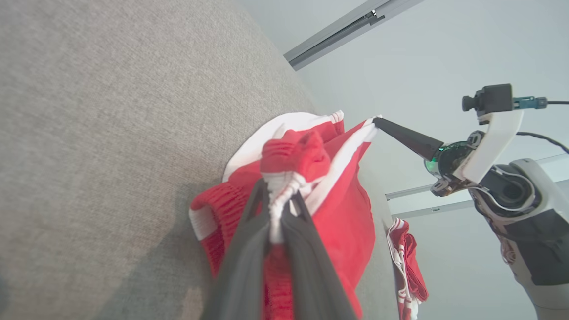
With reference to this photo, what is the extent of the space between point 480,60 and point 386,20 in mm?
306

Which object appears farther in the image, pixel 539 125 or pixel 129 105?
pixel 539 125

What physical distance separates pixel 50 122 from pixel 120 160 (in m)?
0.027

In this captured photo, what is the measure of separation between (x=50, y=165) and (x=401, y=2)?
685mm

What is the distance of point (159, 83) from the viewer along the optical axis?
5.13 inches

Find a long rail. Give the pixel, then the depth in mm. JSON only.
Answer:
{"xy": [369, 15], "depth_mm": 577}

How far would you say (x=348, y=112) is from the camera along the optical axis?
32.36 inches

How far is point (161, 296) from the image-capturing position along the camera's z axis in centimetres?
10.1

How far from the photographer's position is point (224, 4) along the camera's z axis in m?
0.230

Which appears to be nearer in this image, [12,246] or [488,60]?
[12,246]

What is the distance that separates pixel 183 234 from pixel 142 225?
0.021 m

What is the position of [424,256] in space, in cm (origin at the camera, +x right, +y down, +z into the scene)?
(66.1, 45.4, 111.9)

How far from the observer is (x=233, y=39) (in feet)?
0.708

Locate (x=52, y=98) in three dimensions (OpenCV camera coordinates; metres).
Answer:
(-0.088, -0.023, 0.087)

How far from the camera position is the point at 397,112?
0.821m

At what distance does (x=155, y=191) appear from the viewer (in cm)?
11.1

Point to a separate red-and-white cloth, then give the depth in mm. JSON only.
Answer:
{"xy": [408, 271], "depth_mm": 443}

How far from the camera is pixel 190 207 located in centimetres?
12.3
